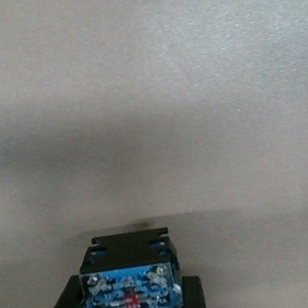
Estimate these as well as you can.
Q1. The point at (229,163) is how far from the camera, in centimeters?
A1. approximately 17.3 cm

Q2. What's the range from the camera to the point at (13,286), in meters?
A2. approximately 0.186 m

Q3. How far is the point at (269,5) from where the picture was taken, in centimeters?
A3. approximately 16.2 cm

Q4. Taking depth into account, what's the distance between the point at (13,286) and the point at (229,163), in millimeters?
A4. approximately 118 mm

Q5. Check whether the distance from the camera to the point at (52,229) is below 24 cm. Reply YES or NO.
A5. YES

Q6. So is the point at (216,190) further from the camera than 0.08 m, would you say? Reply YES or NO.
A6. YES

